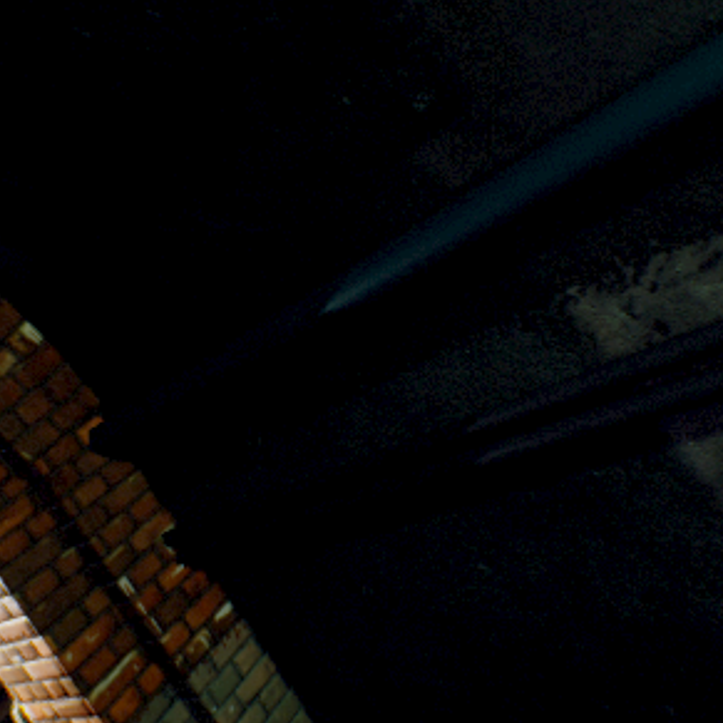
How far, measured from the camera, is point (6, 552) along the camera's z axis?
2.88 meters

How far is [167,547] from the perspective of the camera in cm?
318

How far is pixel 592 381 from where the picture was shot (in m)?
1.93

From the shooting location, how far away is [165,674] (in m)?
3.14

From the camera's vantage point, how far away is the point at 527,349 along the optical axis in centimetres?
210

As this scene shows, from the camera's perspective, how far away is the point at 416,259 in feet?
6.39

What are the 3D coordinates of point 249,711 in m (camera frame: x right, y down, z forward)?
(-0.47, 1.40, 3.19)

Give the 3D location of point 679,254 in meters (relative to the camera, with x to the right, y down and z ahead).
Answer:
(0.69, -0.24, 1.80)

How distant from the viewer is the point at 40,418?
296 centimetres

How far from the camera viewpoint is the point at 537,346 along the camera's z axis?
82.0 inches

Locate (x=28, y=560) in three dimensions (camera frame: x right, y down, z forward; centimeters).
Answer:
(-127, 75, 293)

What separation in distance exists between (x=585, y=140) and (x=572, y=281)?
0.41 metres

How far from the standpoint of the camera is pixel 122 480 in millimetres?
3137
